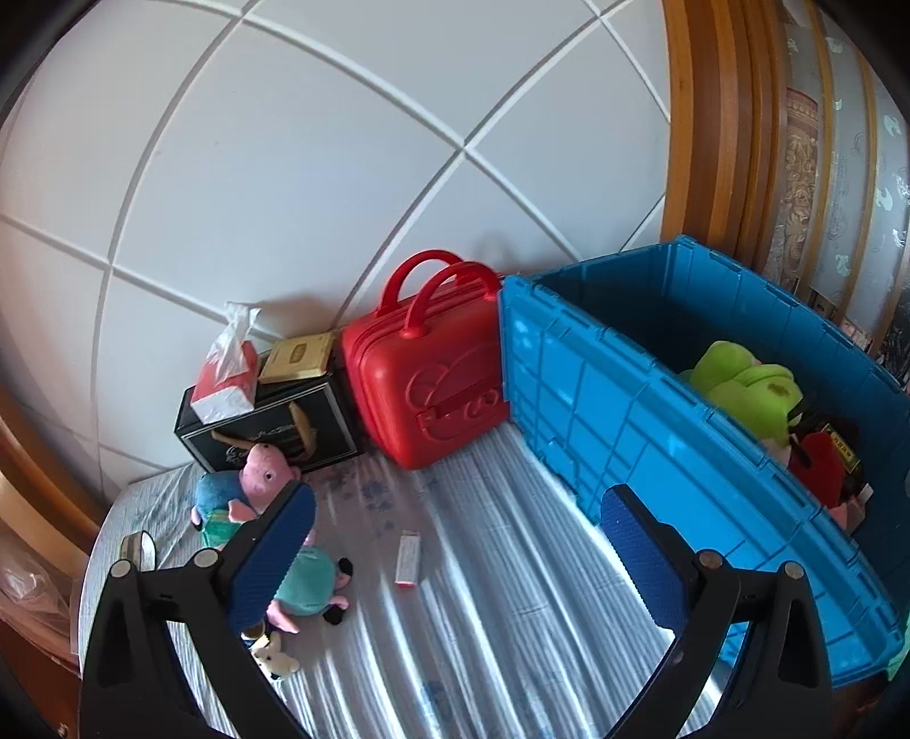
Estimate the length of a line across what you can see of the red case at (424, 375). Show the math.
Physical span ≈ 31.1 cm
Edges: (417, 253), (430, 464)
Span in the image = √((430 - 417)² + (464 - 253)²) = 211 px
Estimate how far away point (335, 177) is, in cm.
41.5
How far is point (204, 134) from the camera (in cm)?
29.0
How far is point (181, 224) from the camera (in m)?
0.353
